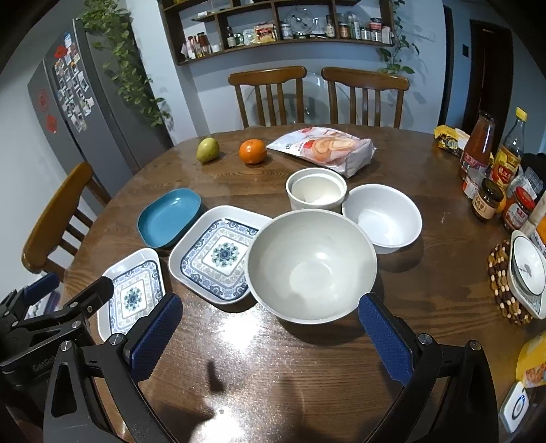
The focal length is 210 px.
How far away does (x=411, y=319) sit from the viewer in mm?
200

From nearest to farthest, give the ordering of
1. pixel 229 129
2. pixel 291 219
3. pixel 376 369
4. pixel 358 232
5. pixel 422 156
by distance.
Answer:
pixel 376 369 → pixel 358 232 → pixel 291 219 → pixel 422 156 → pixel 229 129

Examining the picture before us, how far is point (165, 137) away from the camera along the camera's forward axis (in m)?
1.290

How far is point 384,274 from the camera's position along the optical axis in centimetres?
24.6

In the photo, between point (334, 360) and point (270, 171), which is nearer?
point (334, 360)

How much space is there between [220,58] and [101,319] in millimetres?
1462

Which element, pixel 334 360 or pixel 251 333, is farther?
pixel 251 333

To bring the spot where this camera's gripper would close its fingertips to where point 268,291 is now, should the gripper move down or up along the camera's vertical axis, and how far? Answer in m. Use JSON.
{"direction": "down", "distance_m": 0.027}

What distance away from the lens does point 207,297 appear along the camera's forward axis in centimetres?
24.5

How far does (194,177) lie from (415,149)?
57.4 centimetres

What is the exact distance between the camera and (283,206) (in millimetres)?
354

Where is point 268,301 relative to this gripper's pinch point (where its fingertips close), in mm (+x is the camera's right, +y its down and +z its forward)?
(-4, 33, 78)

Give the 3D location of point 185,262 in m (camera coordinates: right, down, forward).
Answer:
(-0.132, 0.046, 0.303)

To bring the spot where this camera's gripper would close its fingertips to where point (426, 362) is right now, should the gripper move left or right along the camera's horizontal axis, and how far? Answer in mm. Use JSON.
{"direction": "right", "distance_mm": 57}

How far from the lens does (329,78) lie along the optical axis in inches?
30.40

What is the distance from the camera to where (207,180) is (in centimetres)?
44.4

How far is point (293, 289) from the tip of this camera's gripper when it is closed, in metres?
0.126

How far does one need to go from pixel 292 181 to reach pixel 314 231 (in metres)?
0.087

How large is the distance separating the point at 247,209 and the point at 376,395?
0.337 m

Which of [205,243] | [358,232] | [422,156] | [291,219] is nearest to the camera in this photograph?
[358,232]

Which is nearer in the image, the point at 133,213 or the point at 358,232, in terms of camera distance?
the point at 358,232

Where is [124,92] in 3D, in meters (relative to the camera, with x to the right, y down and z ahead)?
(-0.866, -0.831, 0.794)

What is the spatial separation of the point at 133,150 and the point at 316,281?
1.330 meters

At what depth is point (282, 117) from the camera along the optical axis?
1.098m

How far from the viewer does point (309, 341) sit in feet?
0.692

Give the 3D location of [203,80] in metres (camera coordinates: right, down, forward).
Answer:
(-0.464, -1.049, 1.104)

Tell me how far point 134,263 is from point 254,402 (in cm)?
29.0
